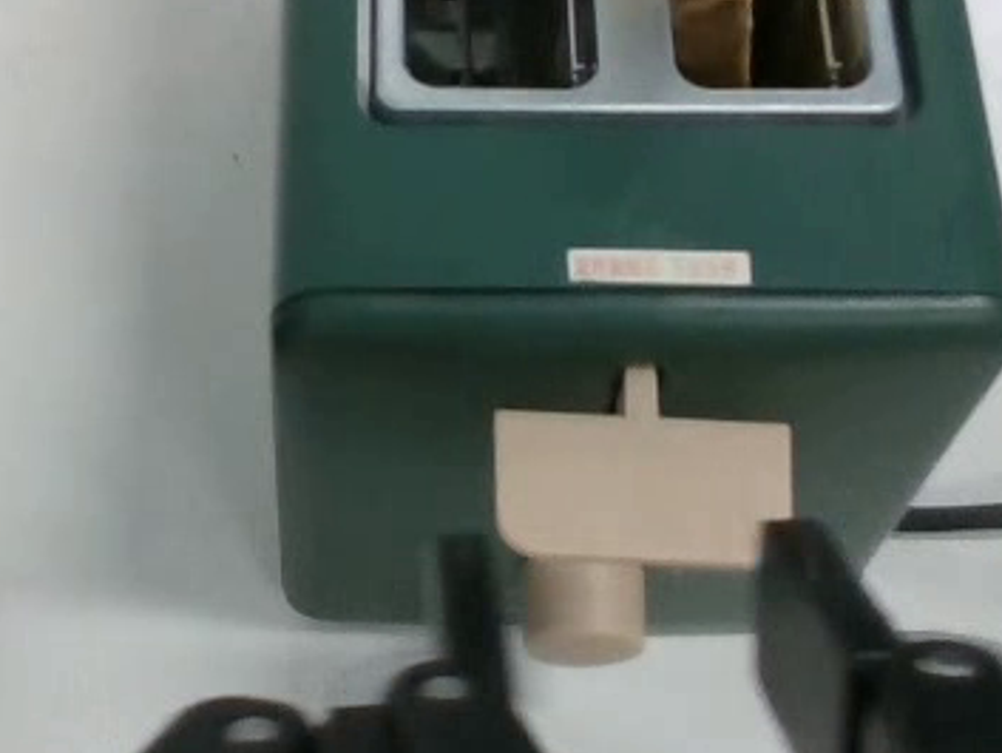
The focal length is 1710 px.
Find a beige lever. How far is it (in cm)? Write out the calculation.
Position in the image: (640, 484)
Edges: (508, 546), (789, 468)
Span in the image = sqrt((789 - 508)^2 + (546 - 468)^2) = 292 px
True span ≈ 4.9 cm
Depth = focal length * true span / span in the image = 1710 * 4.9 / 292 = 28.7 cm
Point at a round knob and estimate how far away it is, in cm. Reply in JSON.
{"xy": [586, 603], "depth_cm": 36.0}
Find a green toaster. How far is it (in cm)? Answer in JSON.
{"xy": [628, 223], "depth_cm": 28.6}
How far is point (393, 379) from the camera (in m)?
0.29
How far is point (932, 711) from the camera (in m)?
0.14
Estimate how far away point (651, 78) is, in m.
0.30
